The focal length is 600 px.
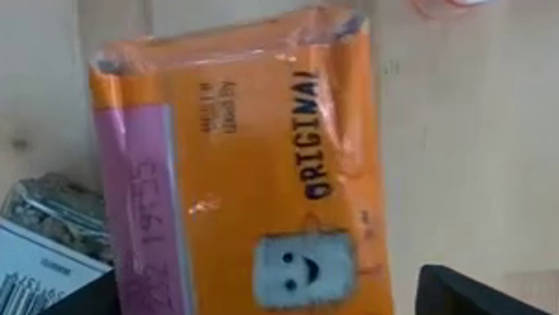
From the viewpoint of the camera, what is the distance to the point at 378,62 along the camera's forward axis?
212 mm

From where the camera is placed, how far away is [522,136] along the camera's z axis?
220mm

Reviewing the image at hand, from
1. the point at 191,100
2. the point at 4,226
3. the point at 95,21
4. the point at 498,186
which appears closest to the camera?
the point at 191,100

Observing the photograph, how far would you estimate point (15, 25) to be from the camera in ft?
0.646

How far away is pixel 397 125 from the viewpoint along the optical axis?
0.215m

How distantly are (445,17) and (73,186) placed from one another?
13.8 cm

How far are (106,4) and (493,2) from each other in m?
0.132

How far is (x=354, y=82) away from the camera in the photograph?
8.4cm

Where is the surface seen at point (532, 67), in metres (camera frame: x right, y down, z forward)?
(0.088, -0.031, 0.219)

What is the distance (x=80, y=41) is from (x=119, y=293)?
13.5cm

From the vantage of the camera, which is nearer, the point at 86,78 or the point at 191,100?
the point at 191,100

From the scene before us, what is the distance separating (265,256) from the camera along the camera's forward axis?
83 millimetres

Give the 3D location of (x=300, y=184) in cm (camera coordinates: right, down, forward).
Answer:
(0.3, 0.4, 8.3)

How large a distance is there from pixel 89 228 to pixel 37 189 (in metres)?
0.020

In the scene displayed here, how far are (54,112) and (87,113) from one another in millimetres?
11

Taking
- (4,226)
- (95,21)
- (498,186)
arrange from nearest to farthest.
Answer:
(4,226), (95,21), (498,186)

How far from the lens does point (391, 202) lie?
216mm

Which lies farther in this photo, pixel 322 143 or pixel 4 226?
pixel 4 226

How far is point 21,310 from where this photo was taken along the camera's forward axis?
0.524 feet

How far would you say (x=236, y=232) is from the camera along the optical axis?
0.271 ft

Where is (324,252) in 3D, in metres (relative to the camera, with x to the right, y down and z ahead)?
(0.006, 0.013, 0.084)

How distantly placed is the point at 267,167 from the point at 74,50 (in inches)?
5.50

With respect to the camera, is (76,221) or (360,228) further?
(76,221)
